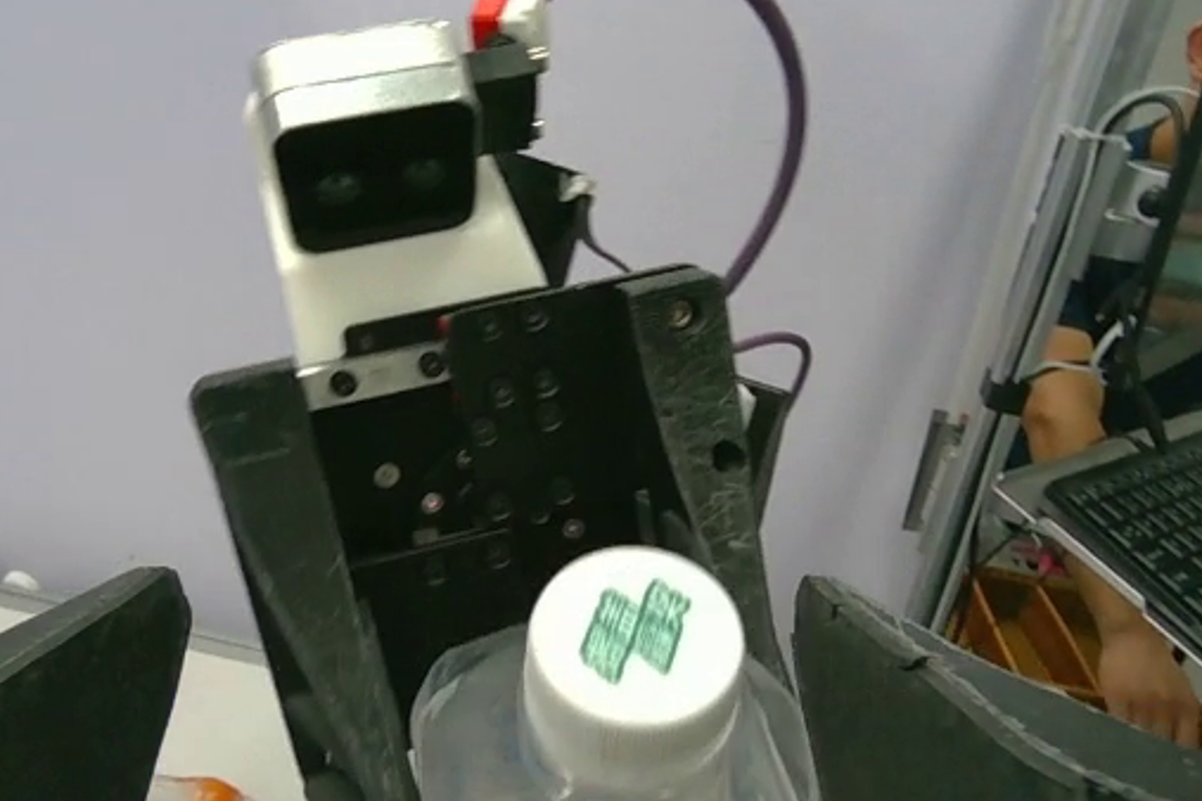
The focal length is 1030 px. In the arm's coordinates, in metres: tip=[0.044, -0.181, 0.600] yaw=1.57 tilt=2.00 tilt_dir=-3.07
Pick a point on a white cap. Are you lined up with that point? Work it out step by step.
White cap: pixel (634, 629)
Spot straight below the gripper: (457, 780)
Offset right in the image ~ 0.020 m
Offset up in the image ~ -0.010 m, ignoring height (the point only appears above the landing spot because of the viewpoint)
Image right, in the arm's axes = (cos(yaw), sin(yaw)) = (cos(1.57), sin(1.57)) = (0.001, 1.000)
Image up, in the arm's axes = (-sin(yaw), cos(yaw)) = (-1.000, 0.001)
Move = offset right * image right + offset up * image up = 0.020 * (0.001, 1.000) + (-0.010) * (-1.000, 0.001) = (0.010, 0.020) m
Goal = tip + move = (0.044, -0.181) + (0.010, 0.020) = (0.054, -0.161) m
Distance to move = sqrt(0.010**2 + 0.020**2) = 0.022 m
Lined up (within 0.02 m)? 0.022 >= 0.02, so no
